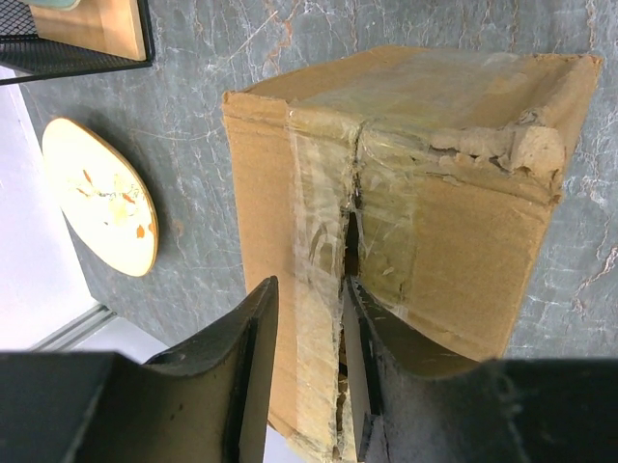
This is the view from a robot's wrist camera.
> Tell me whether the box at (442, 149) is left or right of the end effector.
Right
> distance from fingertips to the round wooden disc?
Approximately 423 millimetres
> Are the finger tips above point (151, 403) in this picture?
Yes
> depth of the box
Approximately 101 millimetres
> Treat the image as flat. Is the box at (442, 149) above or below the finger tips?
Above
